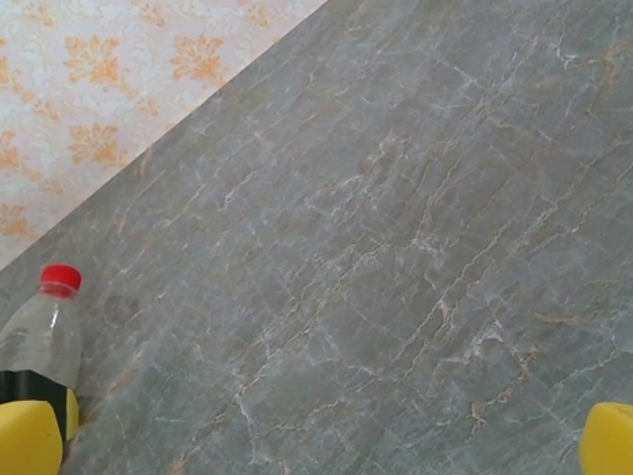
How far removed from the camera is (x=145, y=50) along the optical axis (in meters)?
0.49

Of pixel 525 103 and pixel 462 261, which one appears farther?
pixel 525 103

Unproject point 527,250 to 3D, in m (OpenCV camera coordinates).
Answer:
(0.108, 0.007, 0.270)

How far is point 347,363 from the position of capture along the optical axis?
29.6 cm

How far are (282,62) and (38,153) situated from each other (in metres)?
0.27

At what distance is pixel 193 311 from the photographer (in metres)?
0.39

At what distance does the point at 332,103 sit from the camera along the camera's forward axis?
0.42 m

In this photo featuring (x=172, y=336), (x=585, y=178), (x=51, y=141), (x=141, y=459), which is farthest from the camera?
(x=51, y=141)

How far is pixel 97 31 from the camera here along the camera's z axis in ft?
1.53

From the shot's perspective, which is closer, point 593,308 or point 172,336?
point 593,308

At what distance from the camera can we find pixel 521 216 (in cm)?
28.0

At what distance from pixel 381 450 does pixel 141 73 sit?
408 millimetres

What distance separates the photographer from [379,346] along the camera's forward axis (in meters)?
0.29

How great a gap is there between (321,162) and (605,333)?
0.22 metres

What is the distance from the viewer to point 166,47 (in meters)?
0.49

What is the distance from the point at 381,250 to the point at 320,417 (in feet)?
0.34

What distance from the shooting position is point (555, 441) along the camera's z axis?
222 millimetres

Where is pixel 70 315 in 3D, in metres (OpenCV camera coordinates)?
(-0.198, 0.062, 0.425)

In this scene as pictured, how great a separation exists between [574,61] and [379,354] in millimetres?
207

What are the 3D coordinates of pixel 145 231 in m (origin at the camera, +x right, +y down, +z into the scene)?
(-0.155, -0.006, 0.478)

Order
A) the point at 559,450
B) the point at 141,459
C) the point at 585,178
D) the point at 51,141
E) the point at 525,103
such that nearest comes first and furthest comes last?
the point at 559,450
the point at 585,178
the point at 525,103
the point at 141,459
the point at 51,141

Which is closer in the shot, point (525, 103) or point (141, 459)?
point (525, 103)

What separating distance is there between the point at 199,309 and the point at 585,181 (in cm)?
26.5
